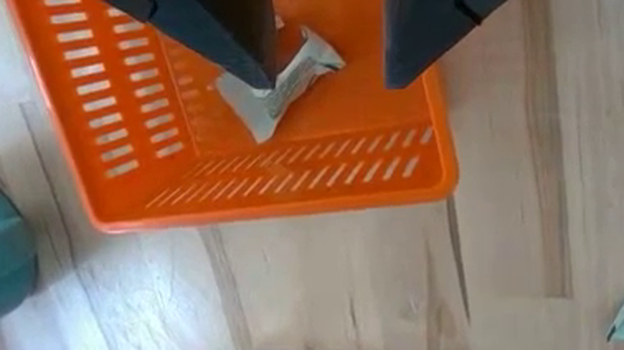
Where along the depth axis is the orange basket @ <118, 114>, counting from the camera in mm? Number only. 235
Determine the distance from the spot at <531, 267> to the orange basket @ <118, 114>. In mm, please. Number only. 183
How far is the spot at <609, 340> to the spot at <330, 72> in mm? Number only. 155
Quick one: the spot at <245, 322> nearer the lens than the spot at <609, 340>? No
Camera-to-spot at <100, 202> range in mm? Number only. 227
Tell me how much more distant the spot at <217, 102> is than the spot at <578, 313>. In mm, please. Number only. 38
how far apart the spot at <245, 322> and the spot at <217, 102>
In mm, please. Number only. 119
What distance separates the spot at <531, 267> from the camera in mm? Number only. 212
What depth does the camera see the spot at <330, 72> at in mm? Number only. 218
